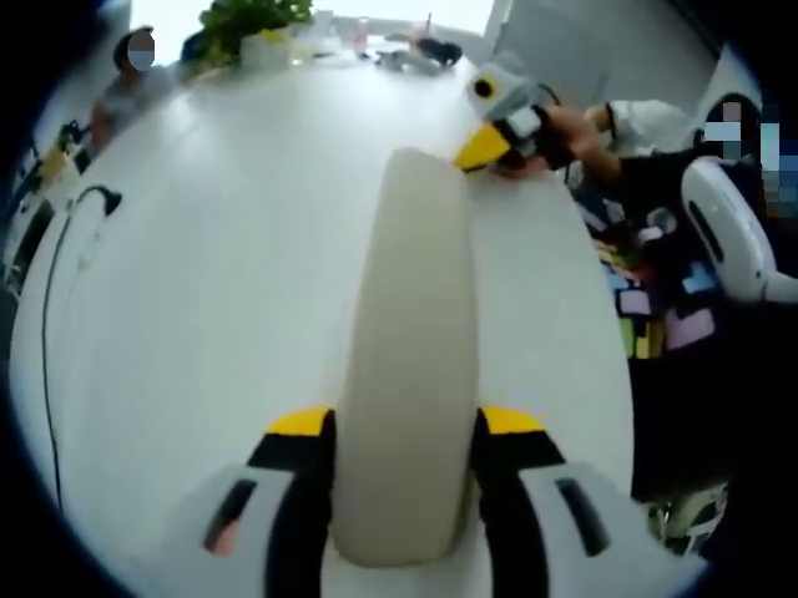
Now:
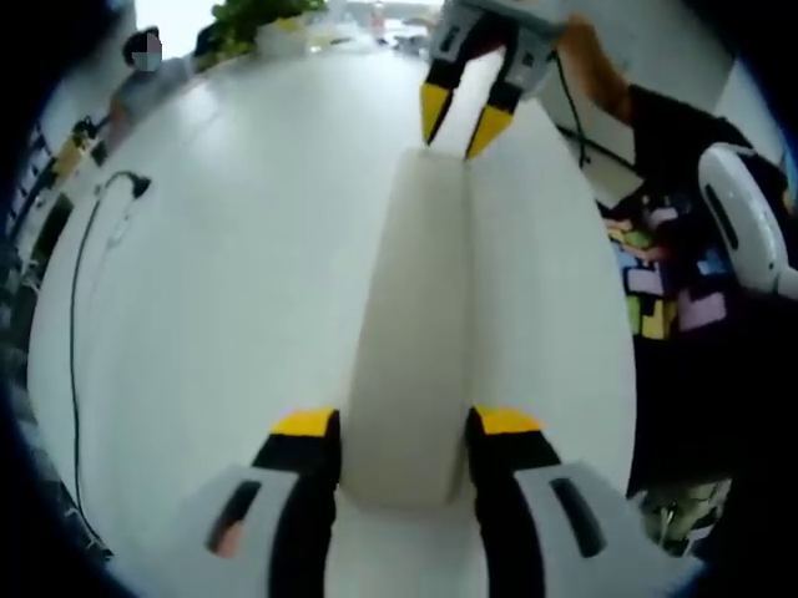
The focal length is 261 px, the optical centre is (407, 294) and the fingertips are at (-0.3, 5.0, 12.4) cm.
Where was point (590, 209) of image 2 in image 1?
[580, 228]
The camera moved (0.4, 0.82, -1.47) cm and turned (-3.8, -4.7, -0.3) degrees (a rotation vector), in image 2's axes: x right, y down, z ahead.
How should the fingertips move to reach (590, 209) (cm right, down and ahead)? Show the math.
Match in image 1: (580, 228)
Lens distortion: too large to triangulate
Estimated depth ≈ 22.0 cm
Right of the camera ≈ 19.8 cm
Down from the camera ≈ -9.2 cm
Offset = (right, down, depth) − fingertips = (19.8, -9.2, 22.0) − (-0.3, 5.0, 12.4) = (20.1, -14.2, 9.6) cm
Would the fingertips close on that exact spot? no
